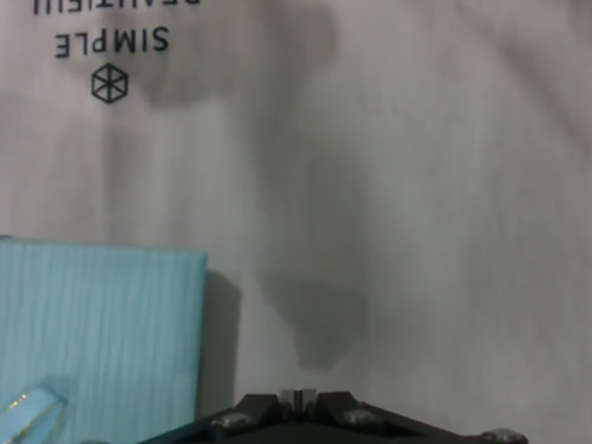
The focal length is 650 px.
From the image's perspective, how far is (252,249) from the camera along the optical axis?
298mm

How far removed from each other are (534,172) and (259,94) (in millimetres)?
129

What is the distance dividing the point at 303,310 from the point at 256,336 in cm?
2.4

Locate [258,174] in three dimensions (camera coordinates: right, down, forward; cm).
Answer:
(-1.7, -2.2, 29.9)

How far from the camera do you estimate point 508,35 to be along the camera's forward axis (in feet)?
0.96

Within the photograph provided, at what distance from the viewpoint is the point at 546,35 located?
292 millimetres

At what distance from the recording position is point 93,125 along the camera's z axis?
307 millimetres

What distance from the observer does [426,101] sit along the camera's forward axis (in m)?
0.29

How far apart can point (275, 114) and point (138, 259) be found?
101 mm

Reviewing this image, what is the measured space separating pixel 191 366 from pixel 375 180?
11.7 centimetres

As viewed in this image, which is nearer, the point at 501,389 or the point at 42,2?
the point at 501,389

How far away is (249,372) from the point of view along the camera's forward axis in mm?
295

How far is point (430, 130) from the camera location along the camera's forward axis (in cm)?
29.4

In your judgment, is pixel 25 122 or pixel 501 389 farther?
pixel 25 122

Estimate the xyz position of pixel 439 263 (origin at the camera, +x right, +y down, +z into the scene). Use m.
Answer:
(0.064, 0.019, 0.291)

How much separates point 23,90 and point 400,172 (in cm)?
18.0

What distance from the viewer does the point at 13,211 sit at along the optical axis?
0.31 meters

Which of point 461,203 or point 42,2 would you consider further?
point 42,2

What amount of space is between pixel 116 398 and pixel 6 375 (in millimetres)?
37

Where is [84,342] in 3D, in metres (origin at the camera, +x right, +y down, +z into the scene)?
(-0.074, 0.042, 0.230)

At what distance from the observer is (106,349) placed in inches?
9.13
